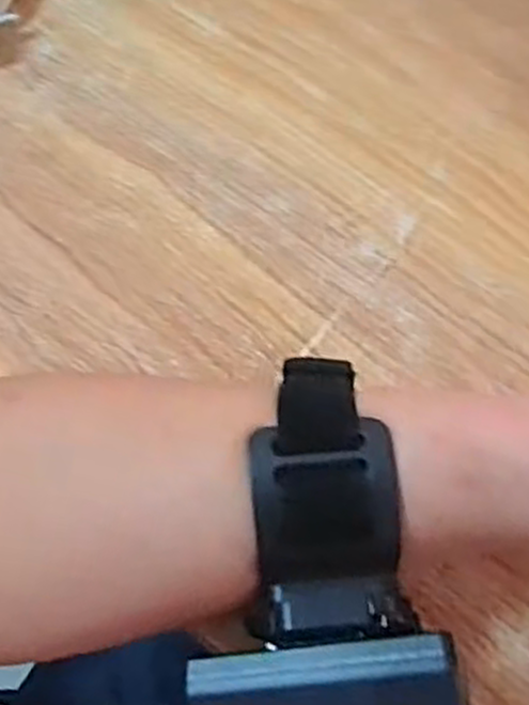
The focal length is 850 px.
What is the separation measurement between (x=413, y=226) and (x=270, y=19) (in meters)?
0.12

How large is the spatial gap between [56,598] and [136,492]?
0.100 feet

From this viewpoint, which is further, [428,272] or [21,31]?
[21,31]

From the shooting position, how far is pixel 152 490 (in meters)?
0.21

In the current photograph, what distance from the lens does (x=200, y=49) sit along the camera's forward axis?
0.34 m

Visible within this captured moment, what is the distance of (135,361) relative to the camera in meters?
0.29

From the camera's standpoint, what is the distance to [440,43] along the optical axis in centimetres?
34.9

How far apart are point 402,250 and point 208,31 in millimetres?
128

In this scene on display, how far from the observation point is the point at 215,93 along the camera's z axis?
0.33 metres

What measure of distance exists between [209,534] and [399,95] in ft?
0.67

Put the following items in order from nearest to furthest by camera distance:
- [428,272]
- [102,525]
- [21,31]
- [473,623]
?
[102,525]
[473,623]
[428,272]
[21,31]

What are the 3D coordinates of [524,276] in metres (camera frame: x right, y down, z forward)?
(0.095, -0.029, 0.309)

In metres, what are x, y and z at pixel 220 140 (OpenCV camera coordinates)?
(-0.017, -0.085, 0.326)

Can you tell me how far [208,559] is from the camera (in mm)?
218

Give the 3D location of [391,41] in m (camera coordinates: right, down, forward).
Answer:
(0.055, -0.134, 0.348)

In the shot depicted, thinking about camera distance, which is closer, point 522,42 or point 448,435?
point 448,435

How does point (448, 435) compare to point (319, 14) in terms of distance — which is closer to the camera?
point (448, 435)

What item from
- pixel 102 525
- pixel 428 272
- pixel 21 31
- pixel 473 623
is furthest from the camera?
pixel 21 31

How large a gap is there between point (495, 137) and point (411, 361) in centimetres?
10.5

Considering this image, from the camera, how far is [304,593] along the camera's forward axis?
22.9 centimetres

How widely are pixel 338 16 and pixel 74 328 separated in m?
0.18

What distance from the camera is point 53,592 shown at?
0.695 feet

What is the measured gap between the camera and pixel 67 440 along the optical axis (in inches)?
8.52
